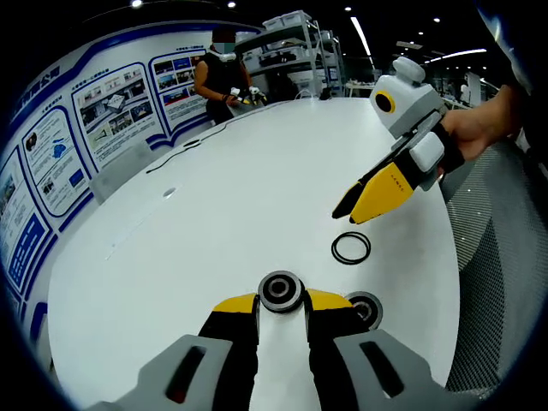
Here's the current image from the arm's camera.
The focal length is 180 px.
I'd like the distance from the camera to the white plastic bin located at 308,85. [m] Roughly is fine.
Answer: 1.94 metres or so.
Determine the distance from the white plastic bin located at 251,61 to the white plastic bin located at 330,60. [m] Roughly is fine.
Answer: Best guess: 1.35 metres.
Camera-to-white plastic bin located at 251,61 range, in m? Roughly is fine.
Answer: Close to 1.96 metres.
